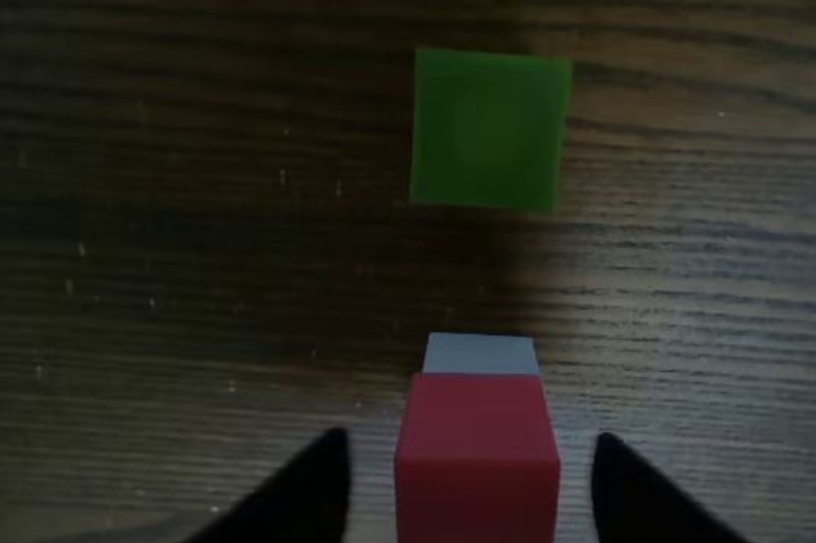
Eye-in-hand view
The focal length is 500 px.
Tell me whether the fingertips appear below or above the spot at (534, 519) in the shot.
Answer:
above
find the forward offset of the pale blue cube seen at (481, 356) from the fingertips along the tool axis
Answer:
2.4 cm
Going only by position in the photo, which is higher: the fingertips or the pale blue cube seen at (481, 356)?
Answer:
the pale blue cube seen at (481, 356)
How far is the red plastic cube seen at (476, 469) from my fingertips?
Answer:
2.0 cm
